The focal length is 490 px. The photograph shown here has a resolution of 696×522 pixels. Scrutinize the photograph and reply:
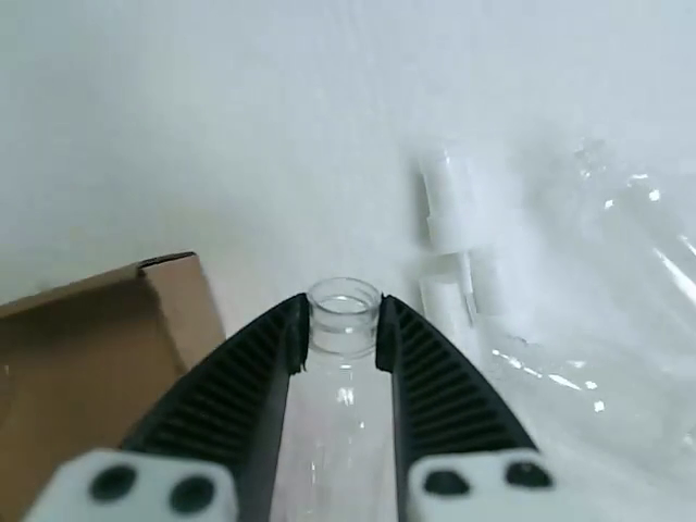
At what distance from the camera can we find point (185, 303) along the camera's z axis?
0.693 ft

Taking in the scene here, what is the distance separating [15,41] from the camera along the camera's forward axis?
0.735 ft

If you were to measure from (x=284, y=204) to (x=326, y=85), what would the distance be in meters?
0.055

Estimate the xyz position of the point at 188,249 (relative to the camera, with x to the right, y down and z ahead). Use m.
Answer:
(-0.077, -0.006, 0.224)

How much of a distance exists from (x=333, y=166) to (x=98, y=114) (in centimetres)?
11.0

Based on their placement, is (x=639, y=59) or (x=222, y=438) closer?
(x=222, y=438)

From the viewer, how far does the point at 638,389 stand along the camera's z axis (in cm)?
21.3

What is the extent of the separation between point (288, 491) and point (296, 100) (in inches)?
6.97

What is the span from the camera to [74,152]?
227mm

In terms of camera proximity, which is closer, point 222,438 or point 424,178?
point 222,438

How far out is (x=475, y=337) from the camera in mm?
218

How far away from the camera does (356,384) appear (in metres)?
0.223

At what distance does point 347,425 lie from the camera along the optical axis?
224 millimetres

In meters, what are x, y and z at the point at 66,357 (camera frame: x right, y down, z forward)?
(-0.140, 0.046, 0.237)

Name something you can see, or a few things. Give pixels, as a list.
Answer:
- bottle [344, 308]

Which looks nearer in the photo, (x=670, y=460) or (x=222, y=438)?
(x=222, y=438)

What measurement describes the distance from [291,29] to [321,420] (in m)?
0.172

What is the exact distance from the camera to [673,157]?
20.0 cm
